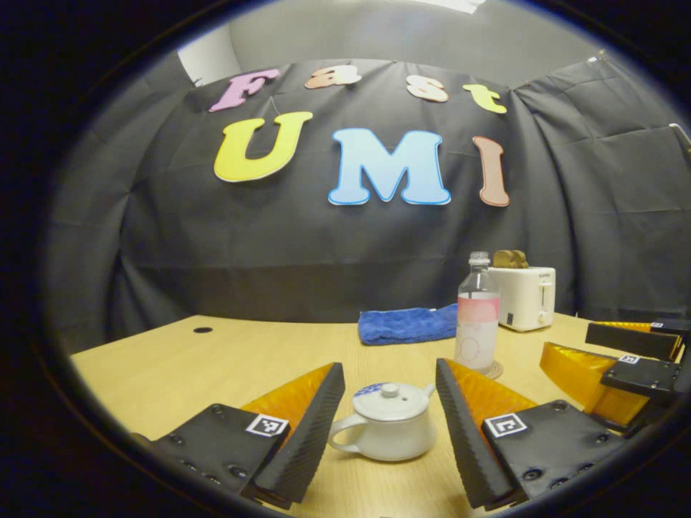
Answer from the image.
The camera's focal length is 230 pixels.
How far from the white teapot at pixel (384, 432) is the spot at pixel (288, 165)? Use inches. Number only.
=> 31.9
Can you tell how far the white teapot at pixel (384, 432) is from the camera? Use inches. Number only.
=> 4.9
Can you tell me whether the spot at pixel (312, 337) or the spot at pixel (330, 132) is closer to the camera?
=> spot at pixel (312, 337)
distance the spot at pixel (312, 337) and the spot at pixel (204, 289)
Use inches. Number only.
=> 18.0
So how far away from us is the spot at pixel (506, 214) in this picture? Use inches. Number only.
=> 27.3
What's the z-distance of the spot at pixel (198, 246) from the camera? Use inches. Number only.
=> 27.4
